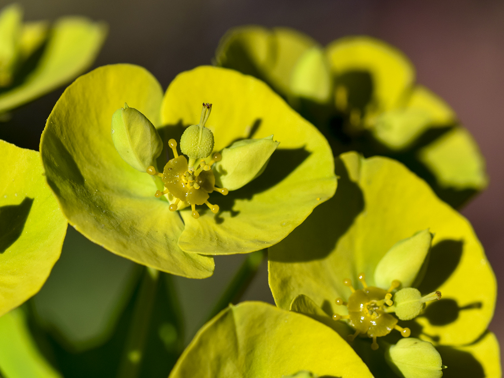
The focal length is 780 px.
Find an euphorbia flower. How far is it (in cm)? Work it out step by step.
Location: (133, 189)
Endpoints: (42, 153), (334, 181)
Span in pixels = √((334 − 42)² + (181 − 153)²) = 293 px
Physical span ≈ 2.3 cm
Distance = focal length × physical span ÷ span in pixels = 780 × 2.3 ÷ 293 = 6.1 cm
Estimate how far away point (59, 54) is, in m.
0.081
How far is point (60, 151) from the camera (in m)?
0.058
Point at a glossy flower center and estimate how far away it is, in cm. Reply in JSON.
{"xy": [370, 311], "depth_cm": 6.2}
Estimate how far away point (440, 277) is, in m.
0.066
